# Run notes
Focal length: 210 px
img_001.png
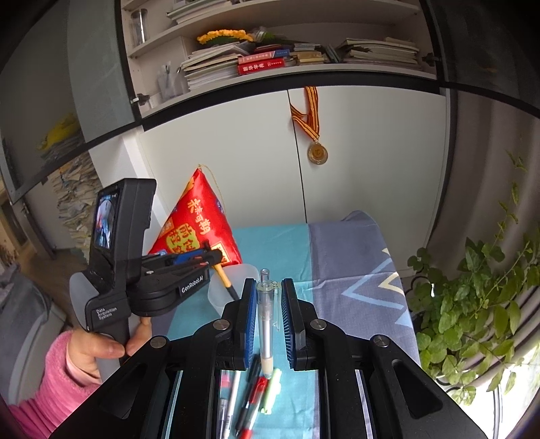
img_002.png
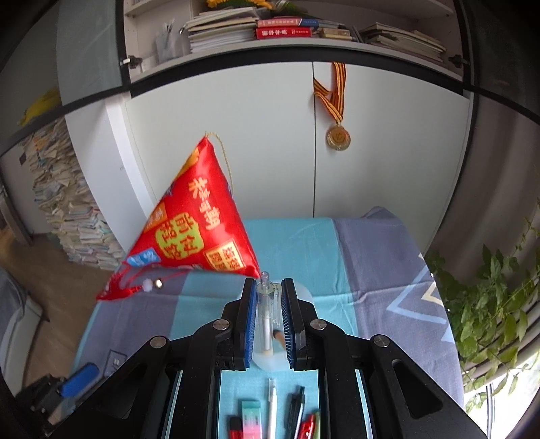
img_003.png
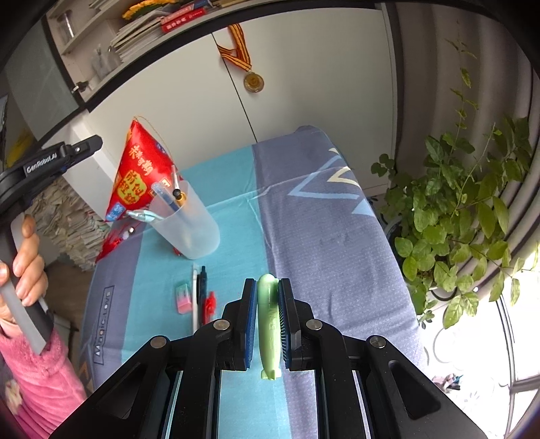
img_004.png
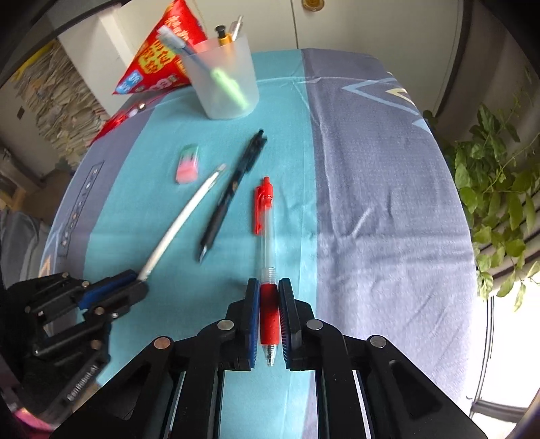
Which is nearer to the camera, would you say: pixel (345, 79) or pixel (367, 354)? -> Pixel (367, 354)
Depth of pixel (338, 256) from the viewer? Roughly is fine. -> Approx. 14 centimetres
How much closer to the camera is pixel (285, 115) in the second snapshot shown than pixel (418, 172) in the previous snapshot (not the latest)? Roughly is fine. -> 20 centimetres
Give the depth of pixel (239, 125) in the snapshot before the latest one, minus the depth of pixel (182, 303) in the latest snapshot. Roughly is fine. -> 46 centimetres
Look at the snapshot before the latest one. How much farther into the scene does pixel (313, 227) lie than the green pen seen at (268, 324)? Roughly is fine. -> Approx. 16 centimetres
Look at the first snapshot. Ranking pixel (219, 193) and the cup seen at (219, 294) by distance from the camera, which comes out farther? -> Pixel (219, 193)
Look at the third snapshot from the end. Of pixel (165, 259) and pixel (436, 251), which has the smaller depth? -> Pixel (165, 259)
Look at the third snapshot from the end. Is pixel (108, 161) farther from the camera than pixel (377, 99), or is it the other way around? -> Pixel (108, 161)
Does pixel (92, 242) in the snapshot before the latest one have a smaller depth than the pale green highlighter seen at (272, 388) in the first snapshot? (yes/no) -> No
